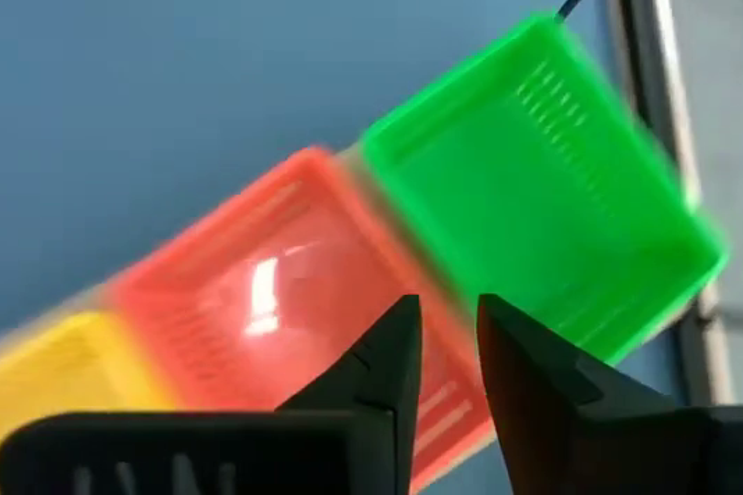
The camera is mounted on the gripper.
Turning the camera which way, right or left, would succeed in moving the green basket at pixel x=519, y=168 toward the centre of the frame?
(A) left
(B) right
Answer: B
Is the orange basket at pixel x=253, y=299 closer to the image's left edge than to its right edge?
(A) yes
(B) no
Answer: A
